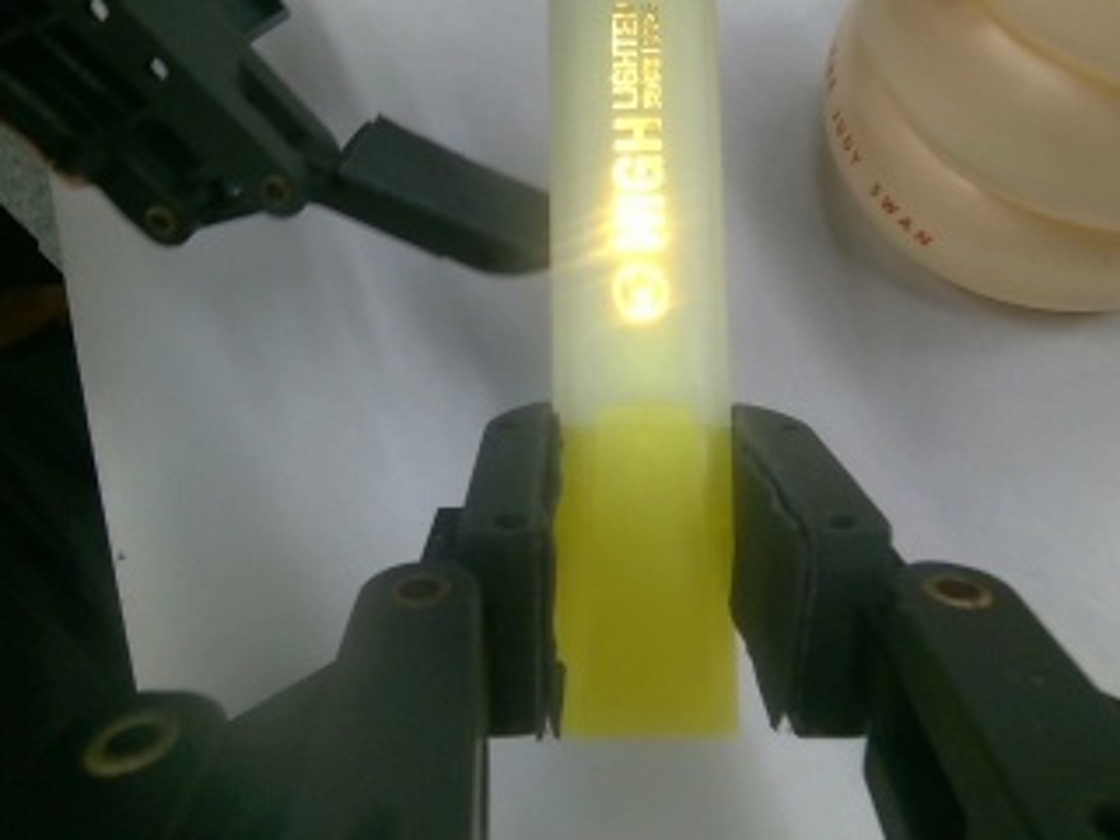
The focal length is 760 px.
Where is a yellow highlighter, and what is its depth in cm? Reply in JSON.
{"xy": [642, 530], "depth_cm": 8.1}
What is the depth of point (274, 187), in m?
0.125
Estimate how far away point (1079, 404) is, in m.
0.164
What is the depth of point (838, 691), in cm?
7.2
